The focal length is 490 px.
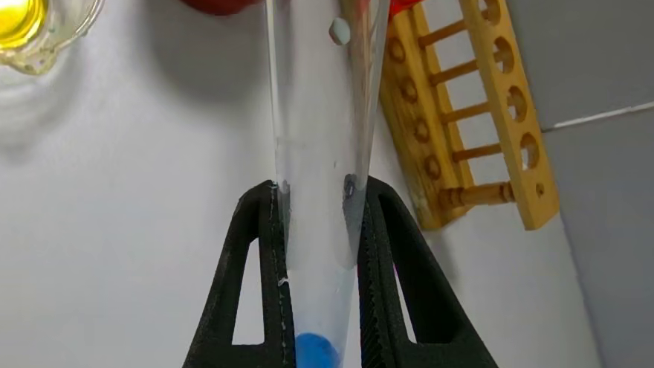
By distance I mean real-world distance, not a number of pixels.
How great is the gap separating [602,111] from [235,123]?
0.357 meters

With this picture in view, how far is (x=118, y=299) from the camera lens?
218mm

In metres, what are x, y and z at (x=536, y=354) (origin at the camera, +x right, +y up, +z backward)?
(0.194, -0.159, -0.461)

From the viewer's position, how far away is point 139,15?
24.6 cm

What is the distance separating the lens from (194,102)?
26.1cm

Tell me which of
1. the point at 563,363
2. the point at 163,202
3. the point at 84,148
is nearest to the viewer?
the point at 84,148

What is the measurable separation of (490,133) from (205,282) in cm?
30.6

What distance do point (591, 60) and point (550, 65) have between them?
35mm

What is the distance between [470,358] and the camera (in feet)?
0.286

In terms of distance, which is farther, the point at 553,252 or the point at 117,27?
the point at 553,252

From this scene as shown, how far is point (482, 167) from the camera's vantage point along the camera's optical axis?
438 mm

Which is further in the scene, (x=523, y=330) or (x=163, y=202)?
(x=523, y=330)

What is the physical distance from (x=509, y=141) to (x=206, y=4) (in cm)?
19.0

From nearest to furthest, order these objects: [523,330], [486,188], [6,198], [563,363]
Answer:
[6,198] < [486,188] < [523,330] < [563,363]

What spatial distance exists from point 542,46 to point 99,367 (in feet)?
1.528

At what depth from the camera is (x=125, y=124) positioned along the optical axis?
23.3 cm

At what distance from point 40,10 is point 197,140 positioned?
0.094 metres

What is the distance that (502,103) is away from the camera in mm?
297

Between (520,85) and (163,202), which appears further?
(520,85)

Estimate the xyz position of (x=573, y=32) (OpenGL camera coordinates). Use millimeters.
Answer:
(219, 135, -466)

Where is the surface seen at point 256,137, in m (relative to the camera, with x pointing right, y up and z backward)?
(-0.042, 0.027, -0.285)

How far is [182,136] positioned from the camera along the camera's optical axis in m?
0.253

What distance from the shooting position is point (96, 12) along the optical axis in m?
0.228
